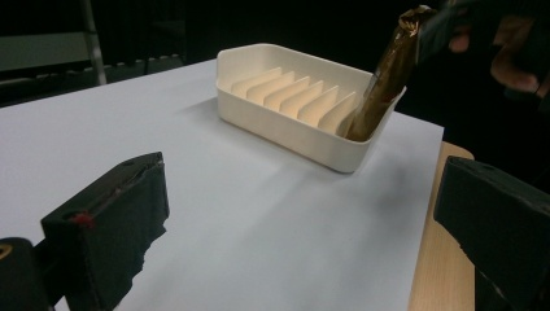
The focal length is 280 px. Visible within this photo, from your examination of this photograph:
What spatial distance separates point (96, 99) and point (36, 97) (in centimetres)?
165.7

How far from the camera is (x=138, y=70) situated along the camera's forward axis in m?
2.197

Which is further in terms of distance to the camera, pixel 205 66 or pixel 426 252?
pixel 205 66

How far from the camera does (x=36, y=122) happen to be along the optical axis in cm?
33.7

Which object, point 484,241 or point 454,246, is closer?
point 484,241

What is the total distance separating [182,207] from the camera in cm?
25.9

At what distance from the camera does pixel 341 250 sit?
0.805 feet

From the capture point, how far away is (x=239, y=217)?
260 mm

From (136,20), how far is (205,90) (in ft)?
6.825

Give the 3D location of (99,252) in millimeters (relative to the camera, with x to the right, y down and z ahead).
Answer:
(-39, 21, 61)

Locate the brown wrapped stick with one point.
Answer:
(388, 78)

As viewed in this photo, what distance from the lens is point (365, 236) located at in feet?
0.863

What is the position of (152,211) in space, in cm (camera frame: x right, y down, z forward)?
(-3.6, 1.6, 8.2)

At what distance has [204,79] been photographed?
0.539 meters

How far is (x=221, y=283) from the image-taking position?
0.670 feet

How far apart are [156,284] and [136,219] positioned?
14.8 centimetres

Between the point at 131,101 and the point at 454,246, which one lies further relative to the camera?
the point at 131,101

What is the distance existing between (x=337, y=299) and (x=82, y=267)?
0.191 meters
